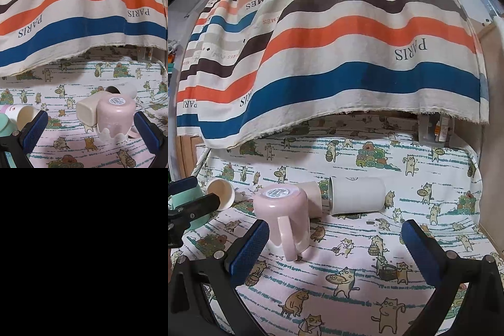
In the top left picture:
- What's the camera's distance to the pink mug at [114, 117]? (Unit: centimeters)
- Around 17 cm.
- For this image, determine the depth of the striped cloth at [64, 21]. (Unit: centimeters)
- Around 24 cm.
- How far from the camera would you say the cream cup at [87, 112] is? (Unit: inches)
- Around 9 in.
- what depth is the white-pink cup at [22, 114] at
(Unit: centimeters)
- Around 20 cm.
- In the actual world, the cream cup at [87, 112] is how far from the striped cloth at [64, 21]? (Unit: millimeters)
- Around 247 mm.
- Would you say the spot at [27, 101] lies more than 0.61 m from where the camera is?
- No.
